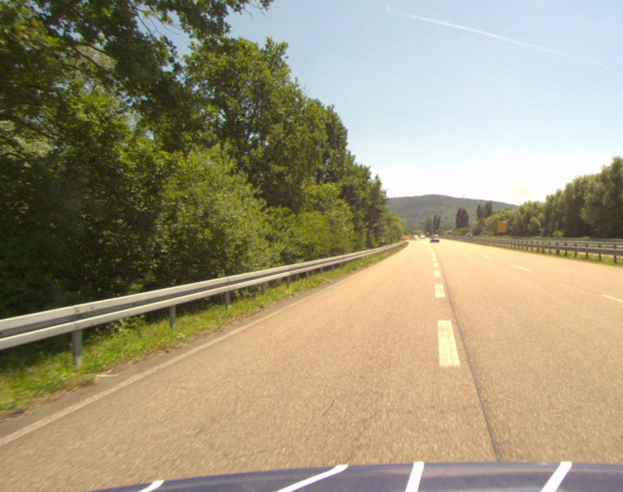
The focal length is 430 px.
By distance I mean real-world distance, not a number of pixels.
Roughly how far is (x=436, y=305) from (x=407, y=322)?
215 cm

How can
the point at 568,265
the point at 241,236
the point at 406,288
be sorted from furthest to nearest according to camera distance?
the point at 568,265, the point at 406,288, the point at 241,236

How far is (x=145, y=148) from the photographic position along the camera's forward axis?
47.0ft

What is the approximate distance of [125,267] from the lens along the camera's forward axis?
11.1m

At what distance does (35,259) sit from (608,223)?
207ft

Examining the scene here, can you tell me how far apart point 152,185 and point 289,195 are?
408 inches

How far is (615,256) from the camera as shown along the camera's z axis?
18764mm

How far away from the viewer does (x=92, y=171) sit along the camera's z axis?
10.7m

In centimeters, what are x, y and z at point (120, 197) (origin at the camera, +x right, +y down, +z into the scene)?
(-448, -120, 1237)

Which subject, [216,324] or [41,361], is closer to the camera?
[41,361]

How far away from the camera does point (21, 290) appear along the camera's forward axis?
8.63 m

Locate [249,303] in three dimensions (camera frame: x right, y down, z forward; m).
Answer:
(-1.53, 1.61, 12.95)

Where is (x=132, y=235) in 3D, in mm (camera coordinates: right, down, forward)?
(-3441, -223, 10105)

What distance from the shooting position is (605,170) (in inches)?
2145

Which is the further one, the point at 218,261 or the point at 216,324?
the point at 218,261

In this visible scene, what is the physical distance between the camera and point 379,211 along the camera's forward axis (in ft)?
165

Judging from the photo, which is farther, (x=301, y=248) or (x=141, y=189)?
(x=301, y=248)

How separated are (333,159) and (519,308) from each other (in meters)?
25.1

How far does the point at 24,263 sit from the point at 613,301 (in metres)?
11.5

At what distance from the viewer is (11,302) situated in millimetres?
9123

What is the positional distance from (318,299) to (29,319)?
616cm

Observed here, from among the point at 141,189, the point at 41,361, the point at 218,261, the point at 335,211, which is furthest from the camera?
the point at 335,211

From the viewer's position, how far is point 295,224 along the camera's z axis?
20348 millimetres
